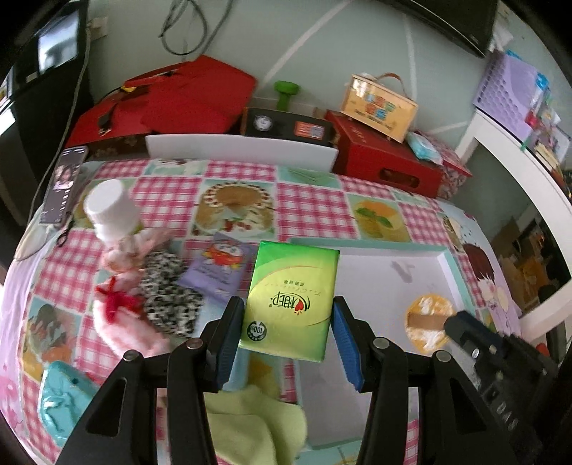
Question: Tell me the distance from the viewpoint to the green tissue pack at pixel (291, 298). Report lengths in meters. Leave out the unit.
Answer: 0.112

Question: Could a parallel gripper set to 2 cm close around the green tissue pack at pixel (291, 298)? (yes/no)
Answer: No.

